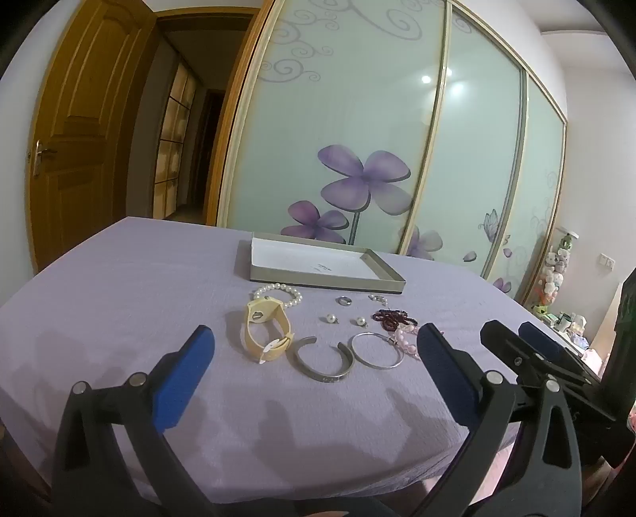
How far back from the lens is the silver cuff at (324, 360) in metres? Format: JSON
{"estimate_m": 0.254}
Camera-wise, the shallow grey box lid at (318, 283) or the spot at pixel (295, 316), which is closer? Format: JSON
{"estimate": "spot at pixel (295, 316)"}
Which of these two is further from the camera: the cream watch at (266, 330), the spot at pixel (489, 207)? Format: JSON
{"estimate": "spot at pixel (489, 207)"}
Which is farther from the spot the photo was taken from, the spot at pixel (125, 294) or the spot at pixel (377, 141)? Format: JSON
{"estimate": "spot at pixel (377, 141)"}
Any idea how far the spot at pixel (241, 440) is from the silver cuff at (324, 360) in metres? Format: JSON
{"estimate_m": 0.132}
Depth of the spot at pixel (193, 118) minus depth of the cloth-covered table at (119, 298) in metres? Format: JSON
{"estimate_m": 2.668}
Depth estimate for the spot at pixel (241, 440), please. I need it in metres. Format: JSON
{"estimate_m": 0.143}
